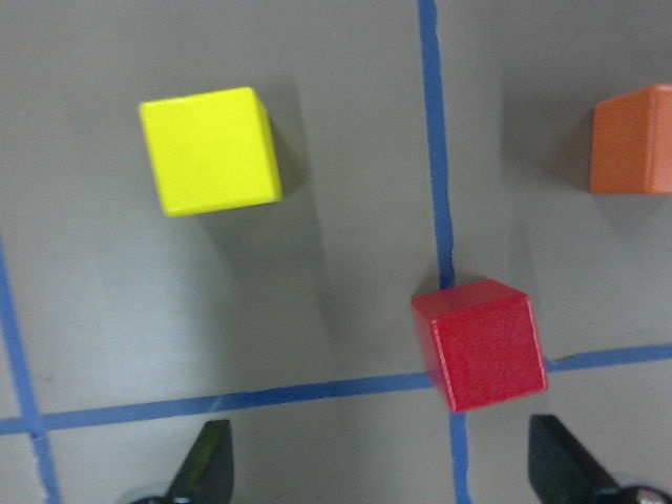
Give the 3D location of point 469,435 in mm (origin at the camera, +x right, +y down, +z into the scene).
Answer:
(77, 106, 285)

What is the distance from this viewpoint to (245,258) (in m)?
0.265

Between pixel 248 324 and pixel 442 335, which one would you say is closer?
pixel 442 335

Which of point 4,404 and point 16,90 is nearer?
point 16,90

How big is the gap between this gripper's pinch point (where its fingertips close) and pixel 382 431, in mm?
130

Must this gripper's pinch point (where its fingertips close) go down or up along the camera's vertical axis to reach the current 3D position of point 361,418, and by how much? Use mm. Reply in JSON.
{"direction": "down", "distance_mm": 37}

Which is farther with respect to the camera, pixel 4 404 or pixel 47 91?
pixel 4 404

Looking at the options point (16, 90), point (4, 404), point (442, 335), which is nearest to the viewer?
point (442, 335)

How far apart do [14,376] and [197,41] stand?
0.208 m

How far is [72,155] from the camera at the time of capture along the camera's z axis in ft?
0.835

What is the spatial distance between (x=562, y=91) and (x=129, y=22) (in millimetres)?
229

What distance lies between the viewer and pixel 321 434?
28.0cm

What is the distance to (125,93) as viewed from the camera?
0.826ft

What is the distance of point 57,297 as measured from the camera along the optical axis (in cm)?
26.4

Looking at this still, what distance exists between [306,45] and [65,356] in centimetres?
21.2

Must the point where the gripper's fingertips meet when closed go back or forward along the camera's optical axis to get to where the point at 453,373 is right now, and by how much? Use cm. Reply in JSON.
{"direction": "forward", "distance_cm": 6.9}

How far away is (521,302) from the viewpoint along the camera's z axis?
227mm

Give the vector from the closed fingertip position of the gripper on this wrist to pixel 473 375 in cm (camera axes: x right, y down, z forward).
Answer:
(5.1, 0.0, 6.9)

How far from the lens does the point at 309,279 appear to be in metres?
0.269

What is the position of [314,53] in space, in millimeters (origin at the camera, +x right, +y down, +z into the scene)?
(-13, -104, 253)

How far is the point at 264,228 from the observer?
26.4 centimetres

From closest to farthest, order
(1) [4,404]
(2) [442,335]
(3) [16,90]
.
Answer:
1. (2) [442,335]
2. (3) [16,90]
3. (1) [4,404]

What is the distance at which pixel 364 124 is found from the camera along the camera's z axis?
0.849 feet

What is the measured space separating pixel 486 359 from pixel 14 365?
9.91 inches

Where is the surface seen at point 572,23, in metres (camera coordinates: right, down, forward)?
(0.124, -0.122, 0.257)

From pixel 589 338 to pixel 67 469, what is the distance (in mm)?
308

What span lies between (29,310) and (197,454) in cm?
19.3
